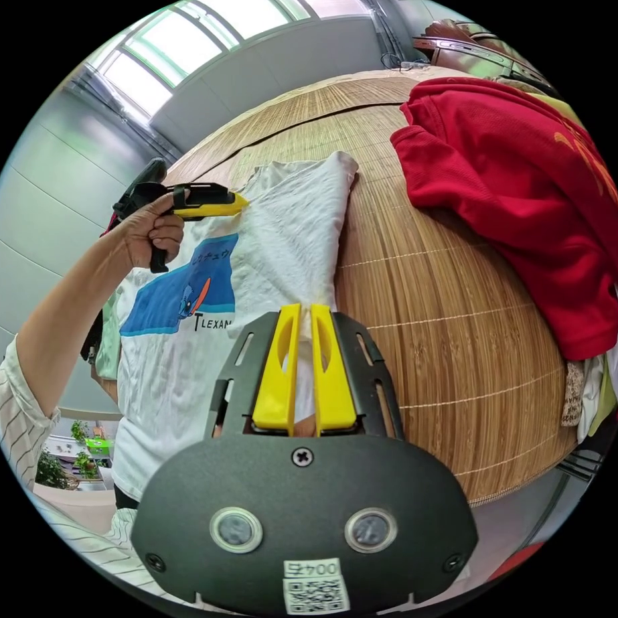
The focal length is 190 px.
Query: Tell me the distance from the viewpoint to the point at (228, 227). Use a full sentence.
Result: The point at (228, 227) sits 34.2 centimeters from the camera.
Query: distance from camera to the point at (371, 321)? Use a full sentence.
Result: Looking through the camera, the point at (371, 321) is about 19.7 centimeters away.
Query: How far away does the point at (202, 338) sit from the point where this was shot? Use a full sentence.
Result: The point at (202, 338) appears at a camera distance of 26.8 centimeters.
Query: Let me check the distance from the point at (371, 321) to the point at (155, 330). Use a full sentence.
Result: Taking depth into account, the point at (371, 321) and the point at (155, 330) are 45.5 centimeters apart.
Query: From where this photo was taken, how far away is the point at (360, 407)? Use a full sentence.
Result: The camera is separated from the point at (360, 407) by 6.3 centimeters.
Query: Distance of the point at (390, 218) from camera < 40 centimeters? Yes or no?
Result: yes
